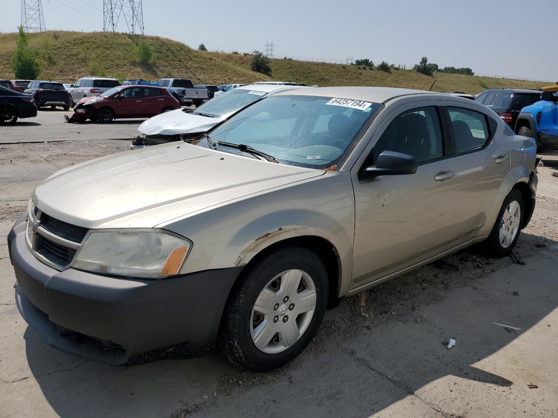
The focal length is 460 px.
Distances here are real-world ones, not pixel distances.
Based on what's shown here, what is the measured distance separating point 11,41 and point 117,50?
1475 centimetres

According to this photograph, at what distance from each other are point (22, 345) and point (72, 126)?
15803 millimetres

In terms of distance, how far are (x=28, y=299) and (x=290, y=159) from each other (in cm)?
183

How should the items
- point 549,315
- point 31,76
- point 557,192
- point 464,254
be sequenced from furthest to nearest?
point 31,76, point 557,192, point 464,254, point 549,315

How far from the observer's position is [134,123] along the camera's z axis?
20.0m

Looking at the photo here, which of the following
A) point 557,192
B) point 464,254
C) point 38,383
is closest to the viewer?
point 38,383

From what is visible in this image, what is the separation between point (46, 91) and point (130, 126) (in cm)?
1064

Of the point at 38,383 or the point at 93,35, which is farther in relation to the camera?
the point at 93,35

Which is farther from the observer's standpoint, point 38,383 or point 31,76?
point 31,76

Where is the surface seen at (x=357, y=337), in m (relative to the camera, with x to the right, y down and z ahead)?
(0.56, 0.91, 3.29)

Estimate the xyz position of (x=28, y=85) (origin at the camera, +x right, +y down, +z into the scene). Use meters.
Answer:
(-15.20, -7.52, 28.17)

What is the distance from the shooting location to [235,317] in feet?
8.21

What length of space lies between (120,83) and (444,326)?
29401 millimetres

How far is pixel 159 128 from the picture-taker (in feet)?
28.9

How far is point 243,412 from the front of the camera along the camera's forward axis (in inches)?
97.7

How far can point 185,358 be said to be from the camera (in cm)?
247

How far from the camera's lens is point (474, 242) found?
14.3 feet

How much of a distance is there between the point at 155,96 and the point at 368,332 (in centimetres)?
1968

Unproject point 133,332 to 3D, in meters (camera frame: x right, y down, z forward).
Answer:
(-0.71, 0.60, 2.26)

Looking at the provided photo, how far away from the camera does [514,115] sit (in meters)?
12.8

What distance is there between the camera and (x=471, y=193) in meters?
4.00

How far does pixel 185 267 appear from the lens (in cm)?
230

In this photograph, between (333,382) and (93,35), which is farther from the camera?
(93,35)
